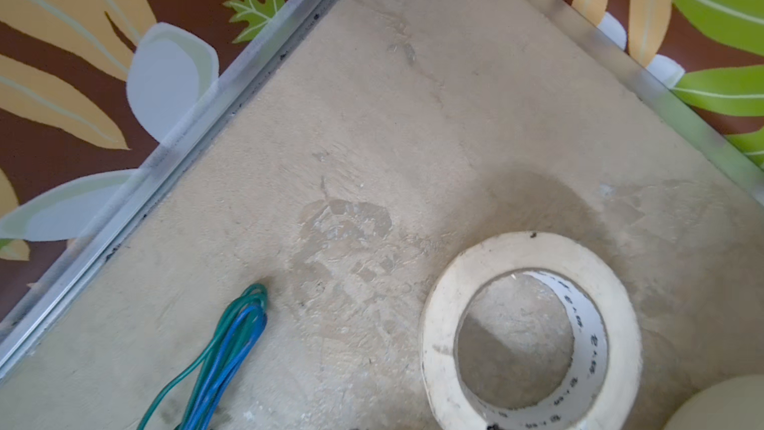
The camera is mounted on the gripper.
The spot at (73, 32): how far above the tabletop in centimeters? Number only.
4.4
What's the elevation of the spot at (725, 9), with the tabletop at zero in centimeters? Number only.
3.6
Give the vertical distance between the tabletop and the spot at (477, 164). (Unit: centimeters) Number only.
0.0
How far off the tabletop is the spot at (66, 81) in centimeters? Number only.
3.2
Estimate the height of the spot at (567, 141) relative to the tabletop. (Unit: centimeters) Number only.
0.0
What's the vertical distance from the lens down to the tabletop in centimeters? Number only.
21.0
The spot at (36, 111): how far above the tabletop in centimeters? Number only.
3.2
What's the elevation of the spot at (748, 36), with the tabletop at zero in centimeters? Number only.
3.3
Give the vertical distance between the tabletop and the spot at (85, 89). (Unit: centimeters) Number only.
2.3
